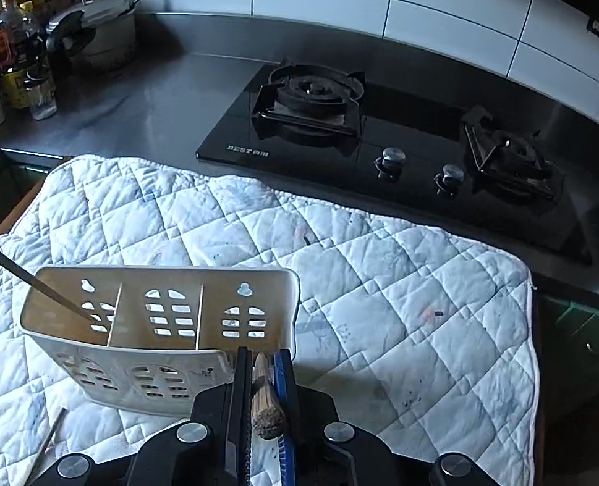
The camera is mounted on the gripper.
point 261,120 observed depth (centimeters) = 70.3
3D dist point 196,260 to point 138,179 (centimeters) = 18.4
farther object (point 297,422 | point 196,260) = point 196,260
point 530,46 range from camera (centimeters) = 72.5
